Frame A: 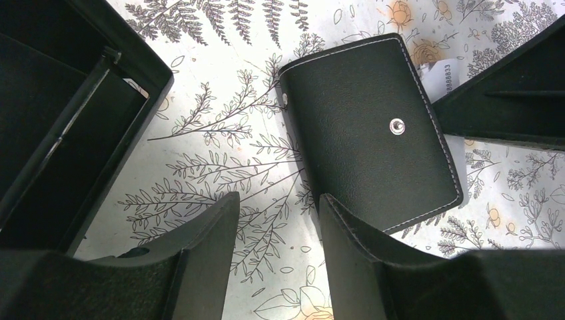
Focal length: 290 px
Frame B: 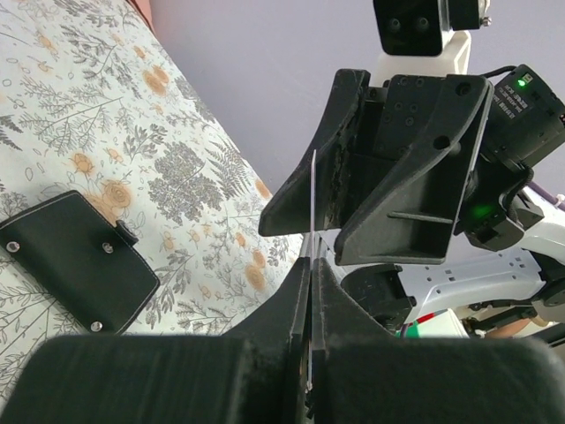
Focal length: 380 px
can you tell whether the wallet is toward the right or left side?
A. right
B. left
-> B.
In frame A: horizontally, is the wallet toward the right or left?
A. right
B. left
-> A.
